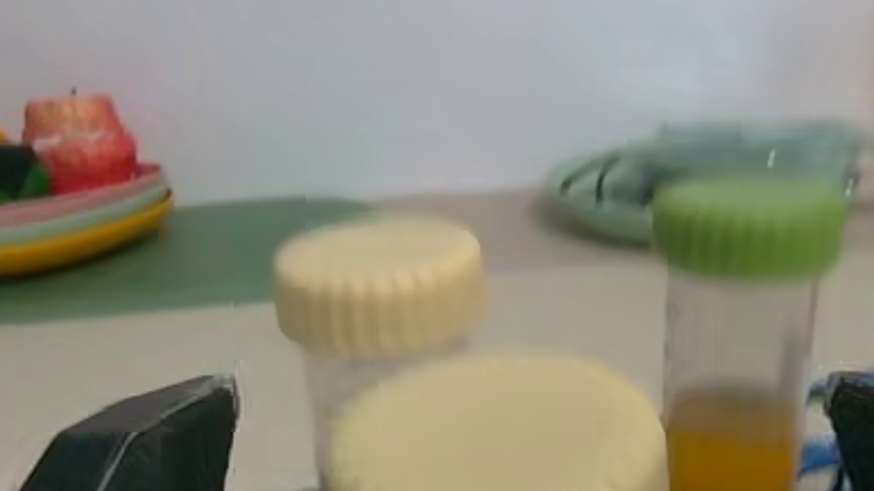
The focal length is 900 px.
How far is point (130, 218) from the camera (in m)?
0.53
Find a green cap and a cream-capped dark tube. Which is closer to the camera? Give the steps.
Green cap: pixel (725, 227), depth ≈ 15.2 cm
Cream-capped dark tube: pixel (492, 480), depth ≈ 7.8 cm
Compare the depths: 7.8 < 15.2
Answer: cream-capped dark tube
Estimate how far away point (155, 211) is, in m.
0.55
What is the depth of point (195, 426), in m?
0.09
